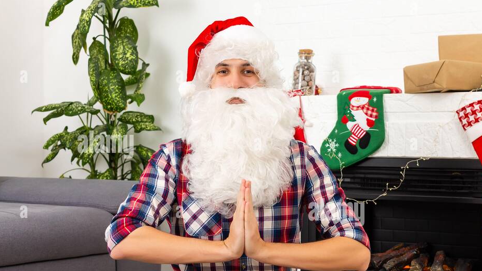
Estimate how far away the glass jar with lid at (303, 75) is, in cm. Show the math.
Opposite edges: (304, 48), (303, 95)
Actual span ≈ 20.0 cm
Apparent span = √((304 − 303)² + (95 − 48)²) = 47 px
Focal length ≈ 730 px
Depth = focal length × actual span / apparent span = 730 × 20.0 / 47 = 310.6 cm
